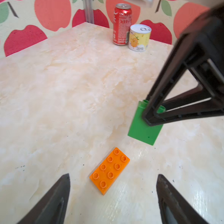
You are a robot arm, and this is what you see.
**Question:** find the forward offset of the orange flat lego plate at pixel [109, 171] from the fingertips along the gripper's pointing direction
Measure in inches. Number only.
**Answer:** 3.0

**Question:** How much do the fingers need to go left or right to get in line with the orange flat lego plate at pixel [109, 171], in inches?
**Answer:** left 0.2

